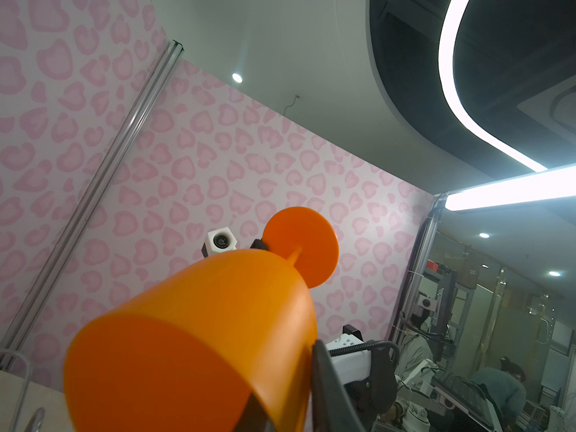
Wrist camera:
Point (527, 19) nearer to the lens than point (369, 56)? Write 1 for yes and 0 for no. 1
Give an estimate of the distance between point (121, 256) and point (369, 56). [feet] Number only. 6.6
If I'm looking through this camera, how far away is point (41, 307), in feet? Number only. 2.2
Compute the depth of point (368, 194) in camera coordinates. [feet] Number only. 2.8
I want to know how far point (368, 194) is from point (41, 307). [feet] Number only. 3.4
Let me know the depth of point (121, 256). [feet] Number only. 2.4
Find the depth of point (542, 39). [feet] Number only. 4.5
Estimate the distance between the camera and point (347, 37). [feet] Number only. 5.8
